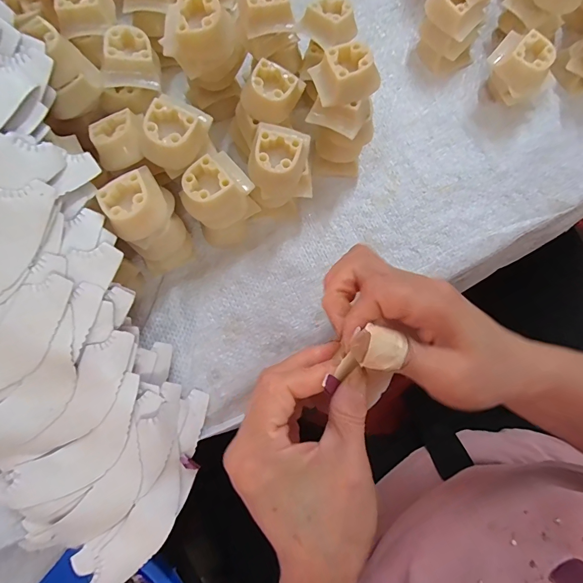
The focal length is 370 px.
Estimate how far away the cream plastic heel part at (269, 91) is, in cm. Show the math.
Endpoints: (283, 68), (254, 119)
Actual span: about 4.3 cm
Apparent span = sqrt((283 - 254)^2 + (119 - 68)^2) = 59 px
Depth = focal length * actual span / apparent span = 370 * 4.3 / 59 = 27.0 cm
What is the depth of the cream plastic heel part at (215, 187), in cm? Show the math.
Endpoints: (191, 164), (245, 218)
Actual span: about 5.7 cm
Apparent span = sqrt((245 - 191)^2 + (218 - 164)^2) = 76 px
Depth = focal length * actual span / apparent span = 370 * 5.7 / 76 = 27.8 cm
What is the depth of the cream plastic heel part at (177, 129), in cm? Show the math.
Endpoints: (190, 105), (157, 165)
Actual span: about 4.6 cm
Apparent span = sqrt((190 - 157)^2 + (165 - 105)^2) = 68 px
Depth = focal length * actual span / apparent span = 370 * 4.6 / 68 = 25.0 cm
